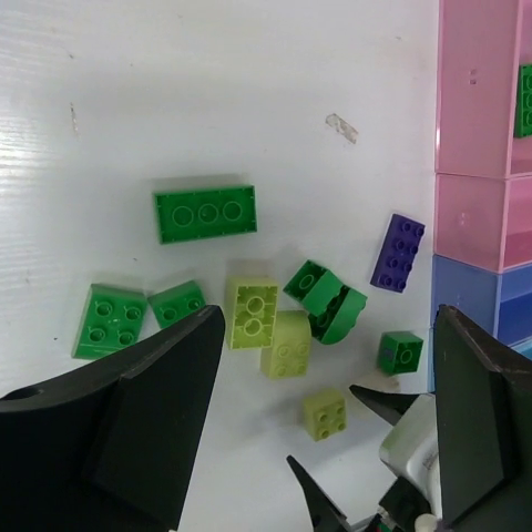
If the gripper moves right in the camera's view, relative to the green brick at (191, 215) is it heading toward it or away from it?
Away from it.
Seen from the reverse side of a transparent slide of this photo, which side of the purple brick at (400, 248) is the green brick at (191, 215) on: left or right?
Right.
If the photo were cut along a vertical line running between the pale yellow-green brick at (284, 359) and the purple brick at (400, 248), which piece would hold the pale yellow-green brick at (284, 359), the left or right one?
Left.
